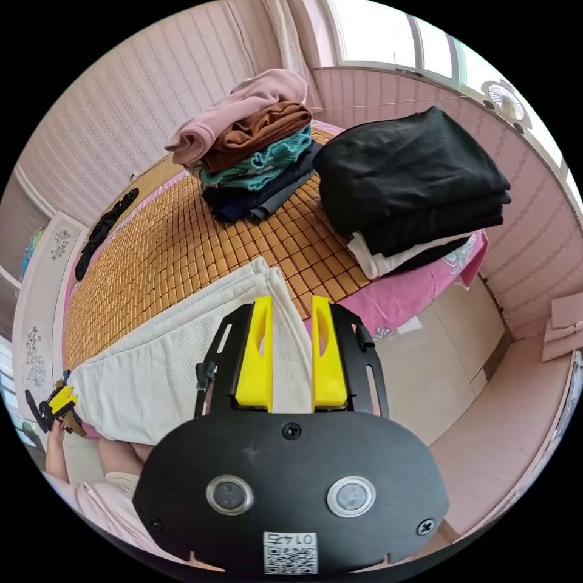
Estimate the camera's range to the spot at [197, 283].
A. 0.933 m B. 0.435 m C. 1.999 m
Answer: B. 0.435 m
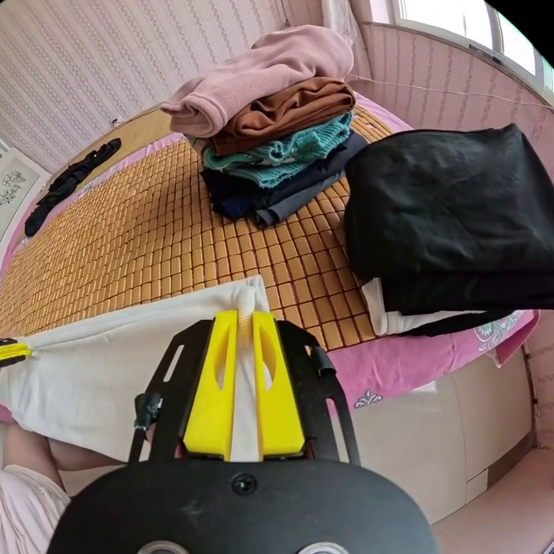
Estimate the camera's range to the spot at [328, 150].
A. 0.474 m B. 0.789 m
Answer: A. 0.474 m
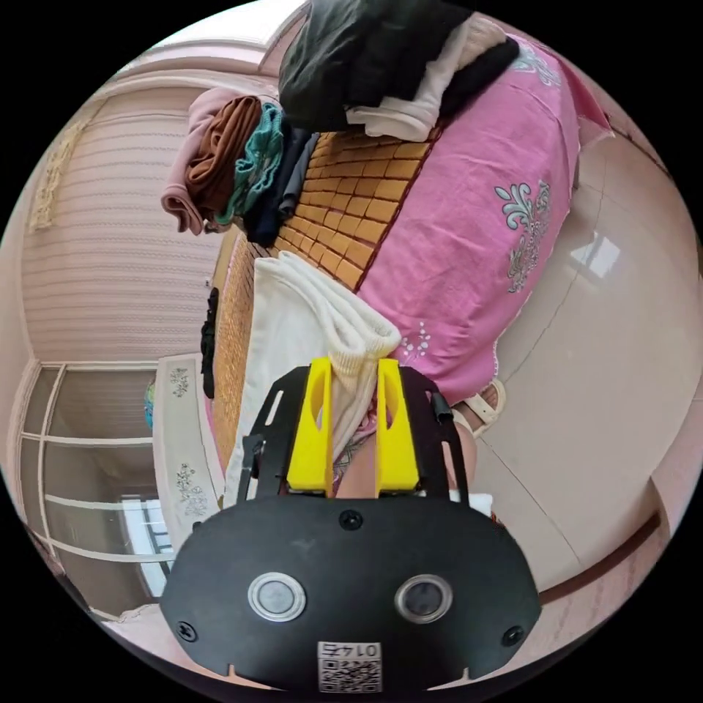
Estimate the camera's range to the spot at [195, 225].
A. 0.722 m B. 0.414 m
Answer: B. 0.414 m
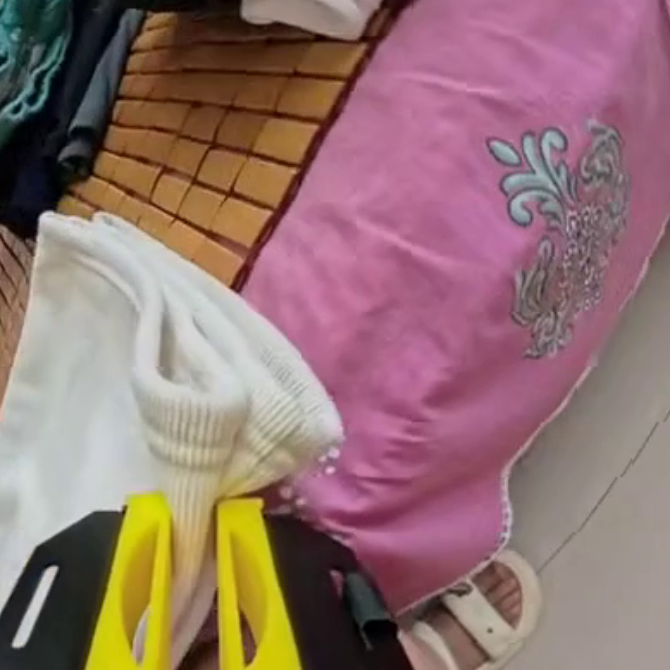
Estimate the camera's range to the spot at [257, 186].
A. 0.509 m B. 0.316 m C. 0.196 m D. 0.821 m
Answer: B. 0.316 m
